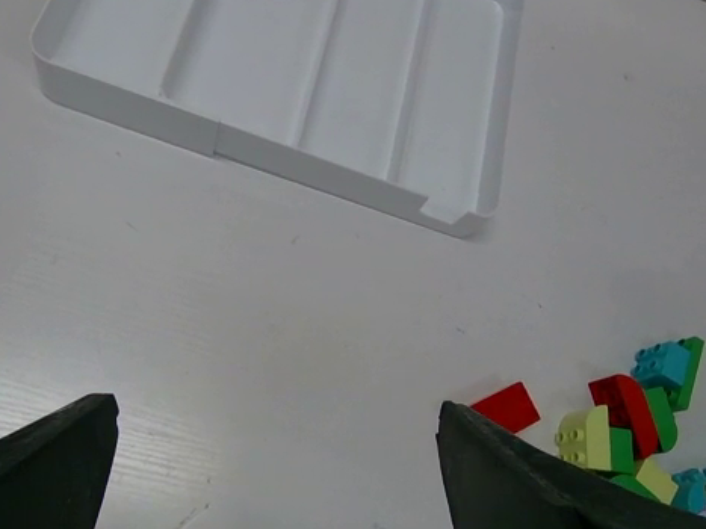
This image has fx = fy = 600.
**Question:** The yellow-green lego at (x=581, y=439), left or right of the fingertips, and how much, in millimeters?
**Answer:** right 206

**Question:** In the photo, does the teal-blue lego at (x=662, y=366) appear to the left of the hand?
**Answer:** No.

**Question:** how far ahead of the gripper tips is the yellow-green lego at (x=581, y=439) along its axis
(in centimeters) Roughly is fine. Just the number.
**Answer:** 14

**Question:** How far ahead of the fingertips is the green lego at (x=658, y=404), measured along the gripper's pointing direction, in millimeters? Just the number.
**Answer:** 165

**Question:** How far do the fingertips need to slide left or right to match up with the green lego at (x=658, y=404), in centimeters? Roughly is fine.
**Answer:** right 27

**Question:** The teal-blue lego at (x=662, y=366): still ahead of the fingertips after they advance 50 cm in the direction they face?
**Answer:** No.

